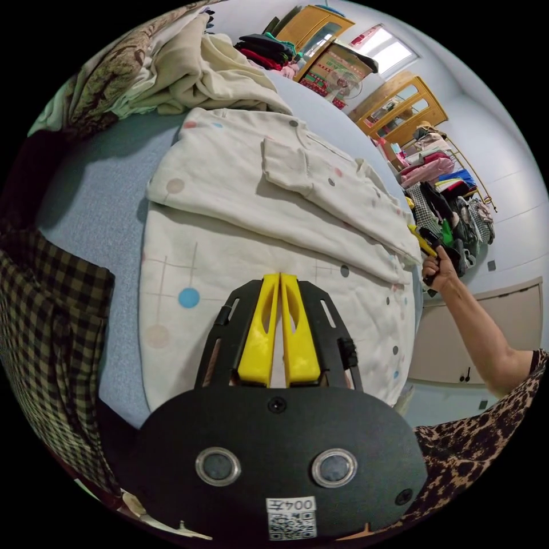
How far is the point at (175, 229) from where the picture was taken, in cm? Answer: 14.2 cm
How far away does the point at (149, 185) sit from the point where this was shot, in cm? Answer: 11.8 cm
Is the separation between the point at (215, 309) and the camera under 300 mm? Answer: yep
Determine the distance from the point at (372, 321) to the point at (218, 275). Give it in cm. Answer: 25.7 cm
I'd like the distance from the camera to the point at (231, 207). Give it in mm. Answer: 159 mm
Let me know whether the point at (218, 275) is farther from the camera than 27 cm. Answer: nope
